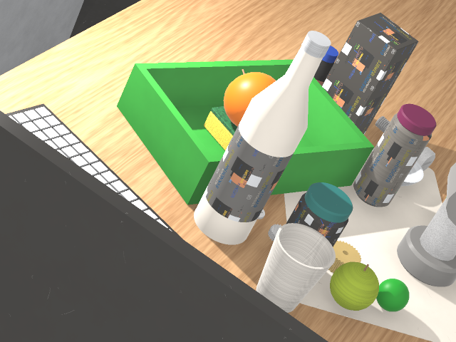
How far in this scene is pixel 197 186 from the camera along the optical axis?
1577 mm

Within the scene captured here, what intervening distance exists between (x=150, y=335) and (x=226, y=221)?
1.041ft

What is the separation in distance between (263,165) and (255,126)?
0.052 metres

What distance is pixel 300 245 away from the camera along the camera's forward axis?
1515 millimetres

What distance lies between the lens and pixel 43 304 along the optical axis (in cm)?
130.5

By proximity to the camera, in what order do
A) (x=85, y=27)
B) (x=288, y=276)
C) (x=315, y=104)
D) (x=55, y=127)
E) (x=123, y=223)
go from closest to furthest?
(x=123, y=223) → (x=288, y=276) → (x=55, y=127) → (x=315, y=104) → (x=85, y=27)

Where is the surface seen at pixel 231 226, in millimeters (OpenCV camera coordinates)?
(4, 70, 1547)

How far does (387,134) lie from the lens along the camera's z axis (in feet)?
5.612

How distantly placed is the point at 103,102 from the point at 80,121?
6.8 centimetres

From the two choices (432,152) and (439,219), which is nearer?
(439,219)

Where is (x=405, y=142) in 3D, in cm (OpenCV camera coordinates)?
(24.5, -4.0, 169.1)

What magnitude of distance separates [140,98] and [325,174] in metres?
0.283

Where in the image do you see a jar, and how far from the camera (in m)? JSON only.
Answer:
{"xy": [395, 155], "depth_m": 1.707}

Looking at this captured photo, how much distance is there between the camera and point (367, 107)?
180.5 centimetres

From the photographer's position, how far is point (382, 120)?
6.278ft

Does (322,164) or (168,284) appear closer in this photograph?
(168,284)

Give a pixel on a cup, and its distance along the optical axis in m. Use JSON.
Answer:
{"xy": [290, 273], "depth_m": 1.456}

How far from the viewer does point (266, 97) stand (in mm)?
1463

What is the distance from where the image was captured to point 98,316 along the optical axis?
1275mm
